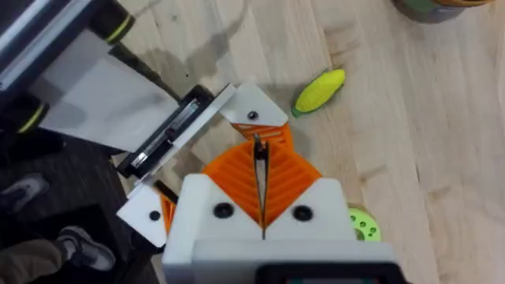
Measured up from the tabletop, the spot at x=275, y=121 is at 172 mm.
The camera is 435 mm above the tabletop.
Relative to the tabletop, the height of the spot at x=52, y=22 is 305 mm.
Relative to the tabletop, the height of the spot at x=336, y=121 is 0 mm.
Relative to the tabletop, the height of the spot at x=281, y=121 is 172 mm.
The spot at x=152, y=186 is 176 mm above the tabletop.
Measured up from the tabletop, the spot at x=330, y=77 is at 24 mm.
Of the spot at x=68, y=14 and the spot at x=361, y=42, the spot at x=361, y=42 is lower.
